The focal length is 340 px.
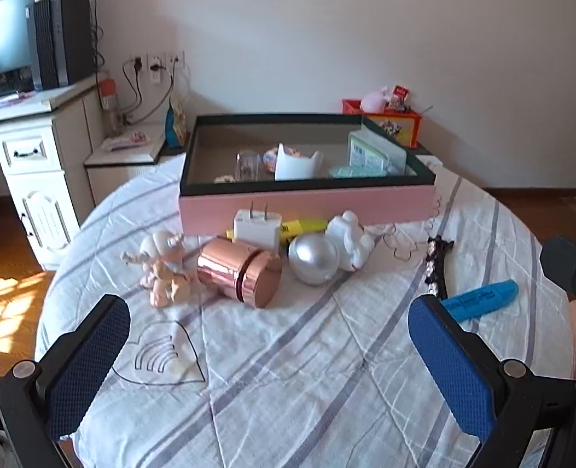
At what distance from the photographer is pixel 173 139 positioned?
4.293ft

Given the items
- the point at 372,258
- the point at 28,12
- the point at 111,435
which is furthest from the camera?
the point at 28,12

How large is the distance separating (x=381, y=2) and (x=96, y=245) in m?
1.559

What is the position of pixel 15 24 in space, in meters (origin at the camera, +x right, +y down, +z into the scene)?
(-1.186, -0.884, 0.884)

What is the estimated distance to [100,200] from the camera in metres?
1.215

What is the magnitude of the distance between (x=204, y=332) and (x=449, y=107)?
179.9 cm

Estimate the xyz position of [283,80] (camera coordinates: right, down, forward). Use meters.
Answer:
(-0.014, -0.689, 1.412)

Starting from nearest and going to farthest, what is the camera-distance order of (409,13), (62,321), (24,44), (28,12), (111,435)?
(111,435) → (62,321) → (28,12) → (24,44) → (409,13)

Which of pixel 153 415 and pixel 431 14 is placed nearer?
pixel 153 415

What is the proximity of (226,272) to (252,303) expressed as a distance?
0.101ft

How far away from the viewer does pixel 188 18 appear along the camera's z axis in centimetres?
118.3

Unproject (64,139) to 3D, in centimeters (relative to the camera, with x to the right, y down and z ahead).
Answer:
(-77.3, -31.1, 94.7)

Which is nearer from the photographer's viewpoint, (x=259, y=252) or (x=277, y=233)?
(x=259, y=252)

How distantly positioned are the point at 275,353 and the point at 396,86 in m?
1.591

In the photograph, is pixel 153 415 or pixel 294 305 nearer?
pixel 153 415

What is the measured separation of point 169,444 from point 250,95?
1.475 meters

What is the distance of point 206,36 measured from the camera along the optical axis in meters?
1.245

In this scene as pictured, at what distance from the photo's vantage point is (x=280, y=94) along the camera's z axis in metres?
1.444

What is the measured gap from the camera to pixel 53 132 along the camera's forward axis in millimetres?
874

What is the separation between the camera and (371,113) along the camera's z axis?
134.7 centimetres

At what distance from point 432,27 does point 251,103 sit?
0.992 meters

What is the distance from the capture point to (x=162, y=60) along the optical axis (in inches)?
50.03

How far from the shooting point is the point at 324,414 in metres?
0.190
